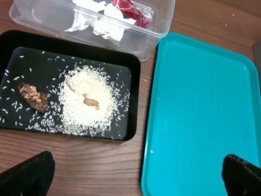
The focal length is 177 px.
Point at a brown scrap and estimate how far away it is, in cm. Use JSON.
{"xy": [34, 97], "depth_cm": 30.9}
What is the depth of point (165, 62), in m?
0.44
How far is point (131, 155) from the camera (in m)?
0.35
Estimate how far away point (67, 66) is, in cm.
37.0
